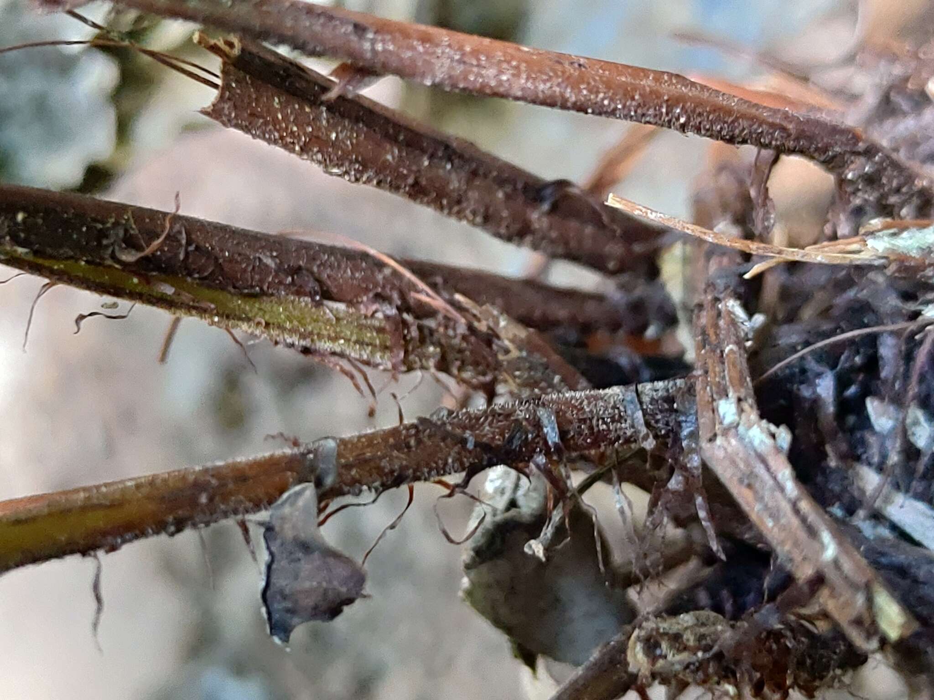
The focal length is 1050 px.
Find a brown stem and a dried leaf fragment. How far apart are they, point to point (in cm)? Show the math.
Brown stem: pixel (418, 162), depth ~ 5.1 cm
Dried leaf fragment: pixel (303, 568), depth ~ 3.9 cm
Gap across the image ~ 1.8 cm
Depth gap = 5.1 - 3.9 = 1.2 cm
Straight-line distance = sqrt(gap across the image**2 + depth gap**2) = sqrt(1.8**2 + 1.2**2) = 2.2 cm
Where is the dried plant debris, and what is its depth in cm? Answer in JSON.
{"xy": [536, 585], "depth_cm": 5.2}
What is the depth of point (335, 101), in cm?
4.7
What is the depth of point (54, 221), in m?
0.043
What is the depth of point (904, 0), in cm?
6.1
